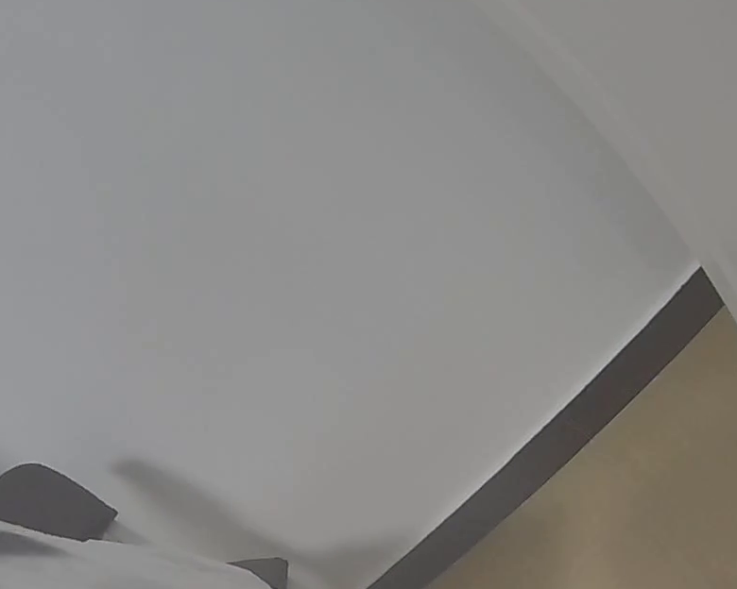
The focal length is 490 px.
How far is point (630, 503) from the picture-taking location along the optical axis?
639mm

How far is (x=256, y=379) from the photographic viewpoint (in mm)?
748

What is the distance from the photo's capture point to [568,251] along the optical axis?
738 mm

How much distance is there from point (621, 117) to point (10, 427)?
0.995 m

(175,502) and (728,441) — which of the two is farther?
(175,502)

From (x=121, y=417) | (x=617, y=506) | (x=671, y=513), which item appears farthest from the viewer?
(x=121, y=417)

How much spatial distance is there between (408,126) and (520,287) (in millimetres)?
283

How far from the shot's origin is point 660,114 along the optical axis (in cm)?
37.7

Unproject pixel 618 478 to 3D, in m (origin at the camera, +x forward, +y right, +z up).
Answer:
(0.693, 0.406, -0.268)

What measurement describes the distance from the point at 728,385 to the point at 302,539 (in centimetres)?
76.9

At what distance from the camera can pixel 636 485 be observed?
0.654m

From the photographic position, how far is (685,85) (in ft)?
1.048

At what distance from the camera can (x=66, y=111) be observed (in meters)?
0.648

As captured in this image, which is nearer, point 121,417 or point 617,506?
point 617,506

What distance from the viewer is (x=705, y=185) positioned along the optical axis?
0.400m

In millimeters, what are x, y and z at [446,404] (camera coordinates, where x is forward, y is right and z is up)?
(776, 128, -173)

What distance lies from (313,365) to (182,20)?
0.533 meters

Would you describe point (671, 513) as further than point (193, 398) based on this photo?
No

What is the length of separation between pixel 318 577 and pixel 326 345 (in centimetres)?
46.9

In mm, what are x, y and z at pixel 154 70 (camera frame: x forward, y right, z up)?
(650, -284, 326)

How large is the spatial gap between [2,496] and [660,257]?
3.630 ft

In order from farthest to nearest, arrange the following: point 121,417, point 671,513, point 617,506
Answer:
1. point 121,417
2. point 617,506
3. point 671,513

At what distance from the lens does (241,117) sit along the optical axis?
67.4 cm
